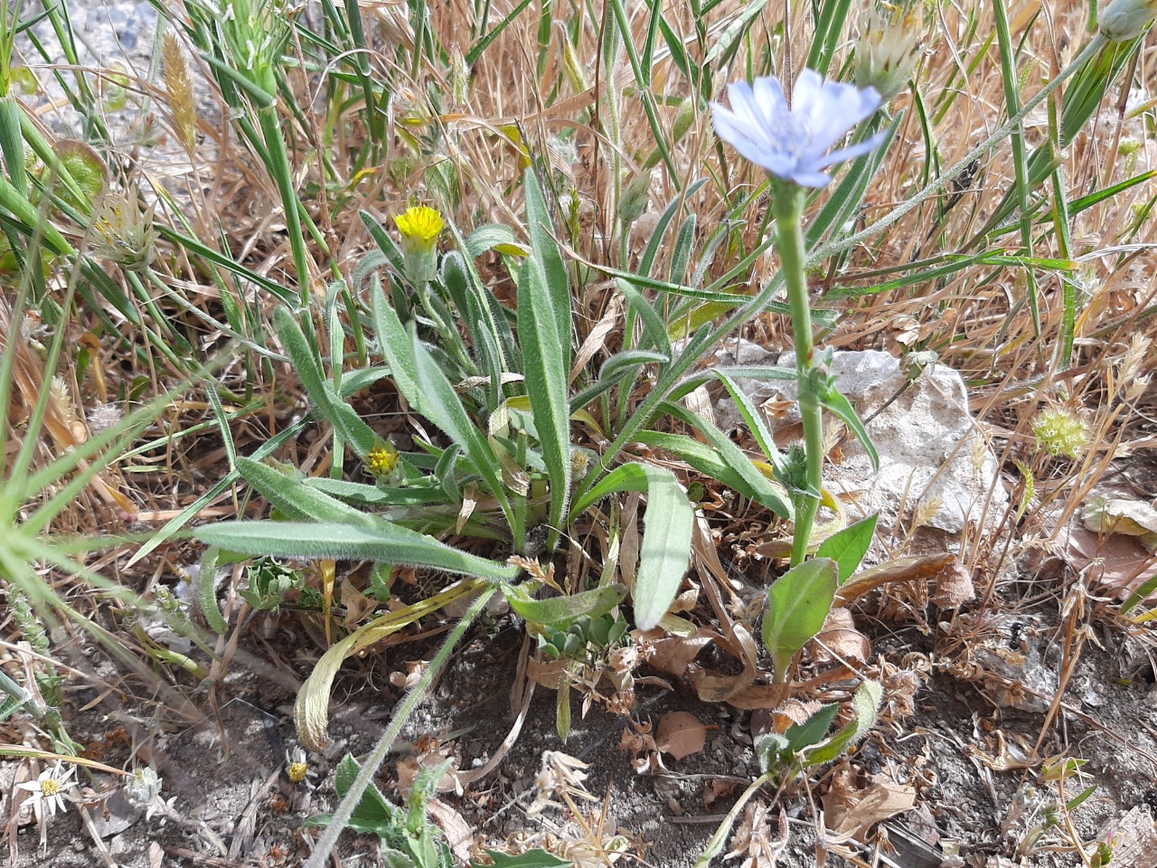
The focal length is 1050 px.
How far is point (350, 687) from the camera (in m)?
0.297
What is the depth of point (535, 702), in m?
0.287
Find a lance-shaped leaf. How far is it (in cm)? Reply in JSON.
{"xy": [351, 546], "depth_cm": 23.8}
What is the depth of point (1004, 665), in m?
0.289
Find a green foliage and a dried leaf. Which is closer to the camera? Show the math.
Green foliage: pixel (797, 610), depth ≈ 25.0 cm
Dried leaf: pixel (895, 574), depth ≈ 28.3 cm
Comparison: 25.0 < 28.3
Closer to the camera: green foliage
